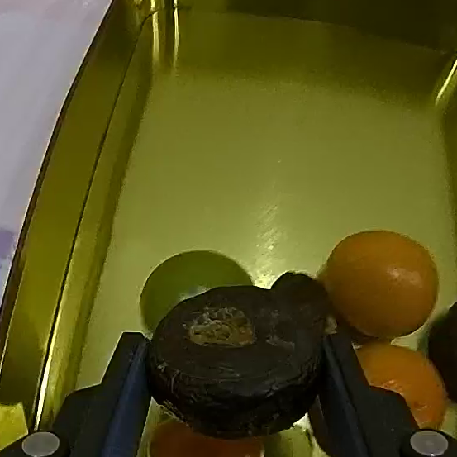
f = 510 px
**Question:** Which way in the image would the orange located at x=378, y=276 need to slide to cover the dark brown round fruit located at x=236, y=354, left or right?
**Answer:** left

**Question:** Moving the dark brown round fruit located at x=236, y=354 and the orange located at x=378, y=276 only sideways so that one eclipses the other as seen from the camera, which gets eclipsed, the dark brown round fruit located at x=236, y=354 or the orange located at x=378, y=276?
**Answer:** the orange

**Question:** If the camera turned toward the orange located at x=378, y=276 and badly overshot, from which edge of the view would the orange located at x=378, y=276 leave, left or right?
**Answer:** left

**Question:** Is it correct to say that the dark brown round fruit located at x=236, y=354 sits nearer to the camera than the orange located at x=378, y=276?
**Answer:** yes

